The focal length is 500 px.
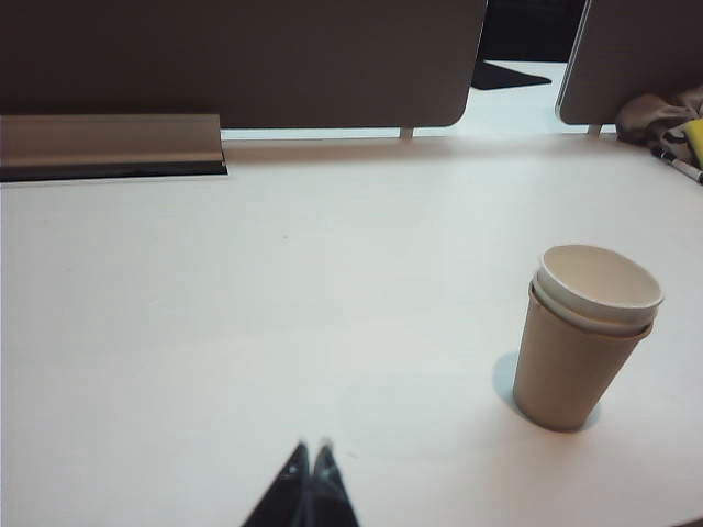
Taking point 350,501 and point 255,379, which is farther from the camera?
point 255,379

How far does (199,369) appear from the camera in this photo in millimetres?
373

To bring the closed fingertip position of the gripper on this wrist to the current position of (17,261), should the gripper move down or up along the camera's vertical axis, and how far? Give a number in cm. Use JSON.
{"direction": "up", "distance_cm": 4.1}

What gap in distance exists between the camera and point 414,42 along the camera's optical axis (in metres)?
0.79

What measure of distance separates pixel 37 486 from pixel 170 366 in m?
0.11

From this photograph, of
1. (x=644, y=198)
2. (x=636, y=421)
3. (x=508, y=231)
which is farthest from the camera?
(x=644, y=198)

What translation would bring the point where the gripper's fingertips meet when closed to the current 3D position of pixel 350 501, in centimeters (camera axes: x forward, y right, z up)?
(19.8, 0.3, -10.1)

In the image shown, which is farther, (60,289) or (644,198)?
(644,198)

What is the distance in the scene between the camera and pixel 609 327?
11.46 inches

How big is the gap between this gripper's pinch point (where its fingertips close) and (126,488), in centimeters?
24.8

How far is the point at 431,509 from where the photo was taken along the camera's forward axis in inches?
11.52

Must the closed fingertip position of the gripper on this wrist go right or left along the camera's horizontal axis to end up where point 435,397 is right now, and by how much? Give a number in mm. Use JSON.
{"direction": "right", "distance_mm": 64}

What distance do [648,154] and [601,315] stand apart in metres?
0.78

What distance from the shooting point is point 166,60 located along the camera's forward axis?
27.26 inches

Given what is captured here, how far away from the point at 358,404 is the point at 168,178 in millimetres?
449

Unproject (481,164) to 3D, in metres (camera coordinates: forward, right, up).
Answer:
(0.803, 0.194, 0.162)

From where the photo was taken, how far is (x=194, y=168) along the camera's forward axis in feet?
2.28

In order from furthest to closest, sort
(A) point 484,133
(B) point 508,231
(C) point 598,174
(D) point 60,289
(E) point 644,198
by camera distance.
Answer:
(A) point 484,133 > (C) point 598,174 > (E) point 644,198 > (B) point 508,231 > (D) point 60,289

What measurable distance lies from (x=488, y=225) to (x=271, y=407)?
378mm

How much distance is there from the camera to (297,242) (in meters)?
0.54

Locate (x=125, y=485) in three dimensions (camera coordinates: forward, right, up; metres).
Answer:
(0.290, -0.136, -0.128)

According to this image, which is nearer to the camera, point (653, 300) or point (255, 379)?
point (653, 300)

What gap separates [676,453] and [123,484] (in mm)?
357

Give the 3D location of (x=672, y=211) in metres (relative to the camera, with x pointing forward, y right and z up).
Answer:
(0.703, 0.437, 0.075)

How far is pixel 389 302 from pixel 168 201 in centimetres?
31.4

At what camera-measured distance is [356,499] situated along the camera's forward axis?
0.968 ft

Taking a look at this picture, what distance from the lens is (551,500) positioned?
30.5 cm
